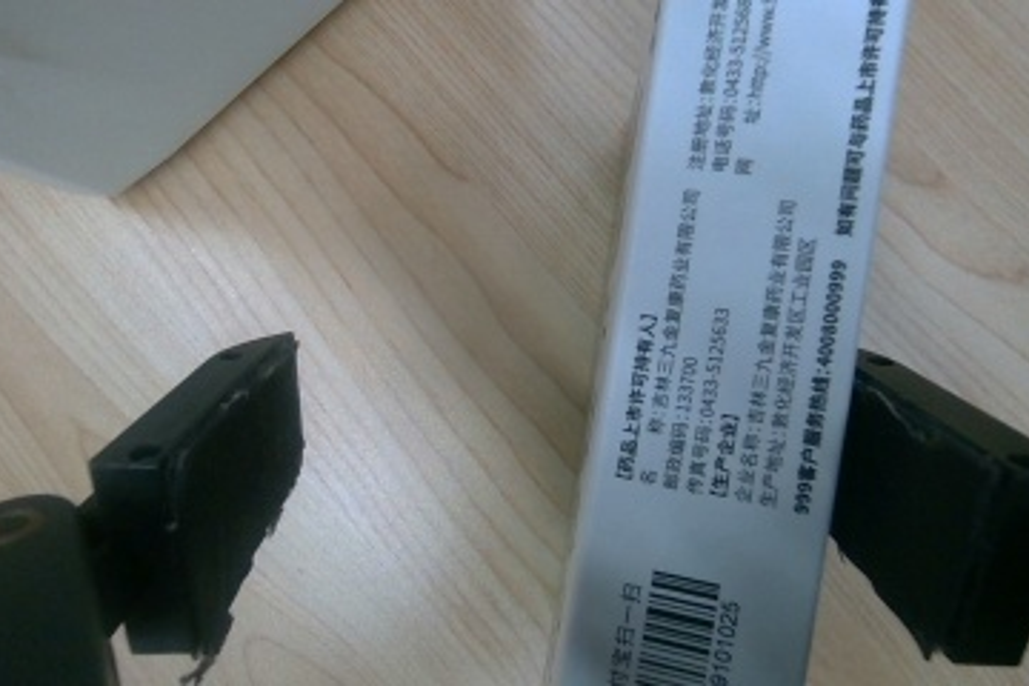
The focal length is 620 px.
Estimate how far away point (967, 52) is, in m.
0.167
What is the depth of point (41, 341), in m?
0.178
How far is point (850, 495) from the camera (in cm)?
7.9
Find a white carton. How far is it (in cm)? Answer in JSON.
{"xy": [738, 281], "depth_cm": 8.4}
